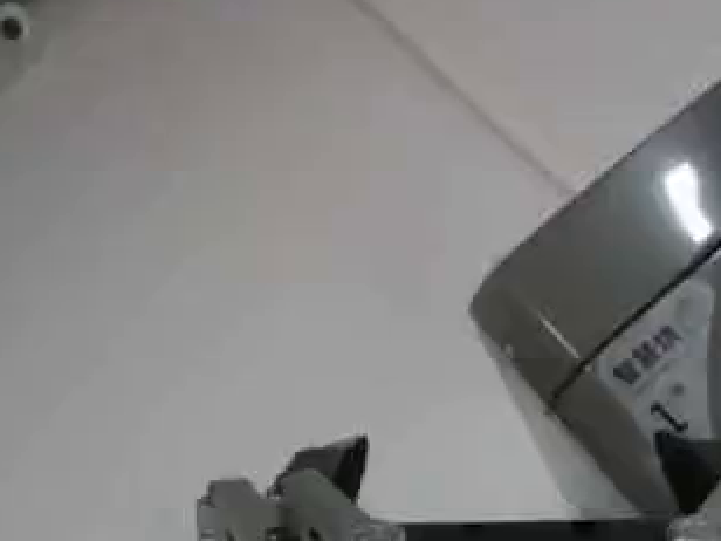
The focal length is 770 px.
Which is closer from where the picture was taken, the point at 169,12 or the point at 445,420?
the point at 445,420

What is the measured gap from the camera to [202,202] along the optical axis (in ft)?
6.242

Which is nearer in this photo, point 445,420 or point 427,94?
point 445,420

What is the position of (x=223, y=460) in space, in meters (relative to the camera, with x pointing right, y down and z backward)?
(-0.251, 0.357, -1.512)

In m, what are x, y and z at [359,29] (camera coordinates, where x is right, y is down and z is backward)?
(0.003, -0.644, -2.077)

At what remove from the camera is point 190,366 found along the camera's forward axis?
1655 millimetres

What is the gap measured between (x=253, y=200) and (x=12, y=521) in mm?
811

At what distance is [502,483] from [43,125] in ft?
5.354

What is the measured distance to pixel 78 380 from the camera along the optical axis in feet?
5.668

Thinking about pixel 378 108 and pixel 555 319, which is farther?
pixel 378 108

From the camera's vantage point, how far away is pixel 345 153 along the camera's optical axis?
184.9 centimetres

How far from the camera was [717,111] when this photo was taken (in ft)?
2.347

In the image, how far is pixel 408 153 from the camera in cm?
179.0

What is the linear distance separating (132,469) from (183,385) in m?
0.184

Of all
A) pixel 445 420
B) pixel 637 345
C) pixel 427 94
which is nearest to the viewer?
pixel 637 345

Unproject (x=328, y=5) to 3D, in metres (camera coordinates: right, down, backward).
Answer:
(-0.081, -0.734, -2.172)

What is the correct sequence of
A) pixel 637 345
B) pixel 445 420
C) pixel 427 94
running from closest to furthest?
pixel 637 345 → pixel 445 420 → pixel 427 94

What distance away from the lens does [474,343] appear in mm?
1475

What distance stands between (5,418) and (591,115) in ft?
4.628

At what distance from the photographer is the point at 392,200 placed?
173.1cm

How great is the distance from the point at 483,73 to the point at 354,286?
63.6 centimetres

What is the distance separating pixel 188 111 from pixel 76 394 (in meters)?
0.793

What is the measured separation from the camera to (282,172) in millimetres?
1878
